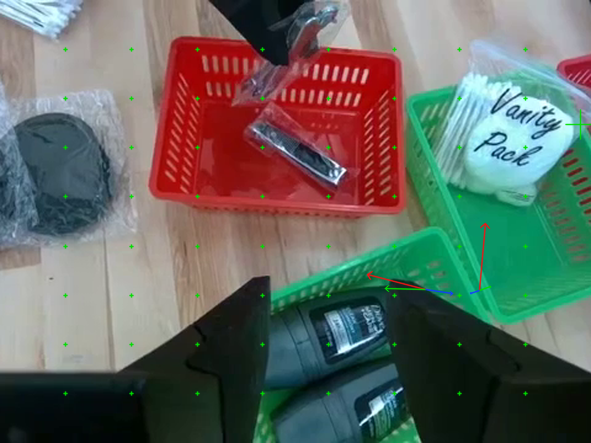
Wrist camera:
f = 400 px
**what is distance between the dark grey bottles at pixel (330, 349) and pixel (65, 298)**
My estimate is 17.8cm.

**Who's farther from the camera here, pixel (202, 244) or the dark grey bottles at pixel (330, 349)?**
Pixel (202, 244), I'd say.

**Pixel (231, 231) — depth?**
Roughly 28.5cm.

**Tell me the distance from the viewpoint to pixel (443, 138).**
Roughly 28.0cm.

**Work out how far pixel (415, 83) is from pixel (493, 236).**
That's roughly 13.9cm.

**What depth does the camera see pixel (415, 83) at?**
33.2cm.

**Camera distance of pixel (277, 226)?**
That's 28.9cm.

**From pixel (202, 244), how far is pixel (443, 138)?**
Looks like 18.4cm.

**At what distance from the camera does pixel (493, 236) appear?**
About 29.8cm from the camera.

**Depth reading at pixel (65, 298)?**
It's 26.3cm away.

